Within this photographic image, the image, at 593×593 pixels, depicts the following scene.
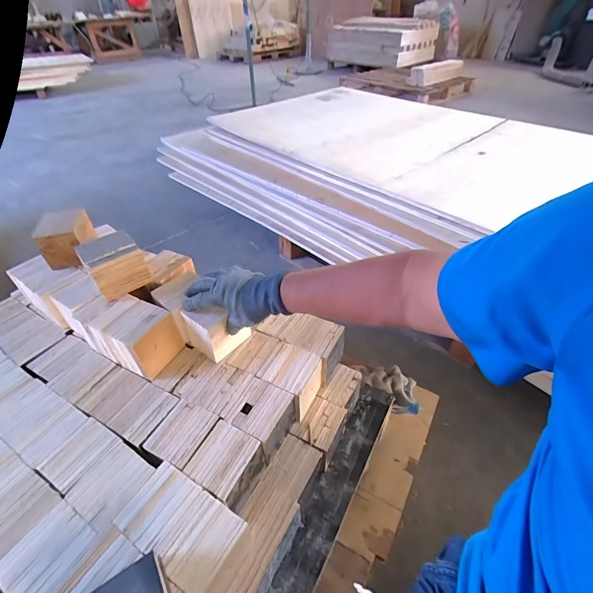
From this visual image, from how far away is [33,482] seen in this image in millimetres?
470

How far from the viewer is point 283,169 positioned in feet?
3.936

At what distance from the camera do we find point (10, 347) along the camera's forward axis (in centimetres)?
66.1

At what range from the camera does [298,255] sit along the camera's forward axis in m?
1.464

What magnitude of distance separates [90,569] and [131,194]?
6.467 ft

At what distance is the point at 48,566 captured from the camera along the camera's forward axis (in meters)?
0.398

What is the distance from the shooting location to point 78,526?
42.8 cm

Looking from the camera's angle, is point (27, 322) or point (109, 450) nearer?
point (109, 450)

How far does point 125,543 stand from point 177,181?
1.770m

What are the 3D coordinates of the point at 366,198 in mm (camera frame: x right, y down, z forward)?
(215, -301, 1033)

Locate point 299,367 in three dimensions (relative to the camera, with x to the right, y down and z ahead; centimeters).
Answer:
(0.6, 12.7, 60.6)

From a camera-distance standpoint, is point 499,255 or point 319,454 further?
point 319,454

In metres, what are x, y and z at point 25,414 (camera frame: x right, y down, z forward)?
(-0.442, 0.193, 0.551)

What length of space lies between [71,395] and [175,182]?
5.031 ft

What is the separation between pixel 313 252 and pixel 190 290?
30.98 inches

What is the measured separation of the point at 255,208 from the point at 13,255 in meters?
1.152

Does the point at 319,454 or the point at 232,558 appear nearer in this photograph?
the point at 232,558

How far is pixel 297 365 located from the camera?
60.9 cm

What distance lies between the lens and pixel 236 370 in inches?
23.83

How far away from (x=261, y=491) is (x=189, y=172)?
160.1 cm

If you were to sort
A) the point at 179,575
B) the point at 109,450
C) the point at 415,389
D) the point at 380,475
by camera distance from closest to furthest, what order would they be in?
the point at 179,575, the point at 109,450, the point at 380,475, the point at 415,389

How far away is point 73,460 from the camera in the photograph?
491mm

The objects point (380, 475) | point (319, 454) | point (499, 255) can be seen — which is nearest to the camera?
point (499, 255)
